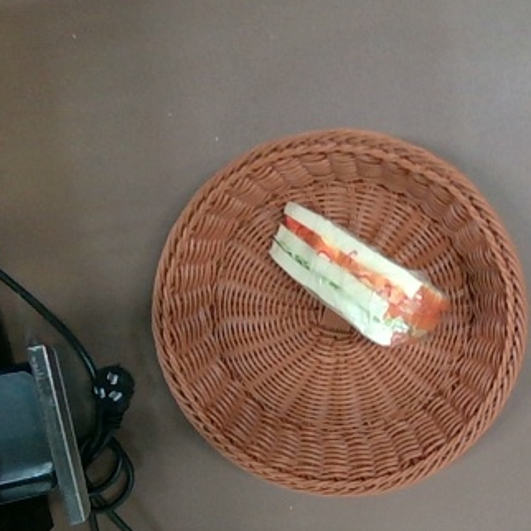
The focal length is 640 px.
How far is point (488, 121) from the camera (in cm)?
51.3
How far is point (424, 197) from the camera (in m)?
0.50
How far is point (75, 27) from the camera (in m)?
0.51
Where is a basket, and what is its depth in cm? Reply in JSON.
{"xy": [324, 411], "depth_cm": 55.7}
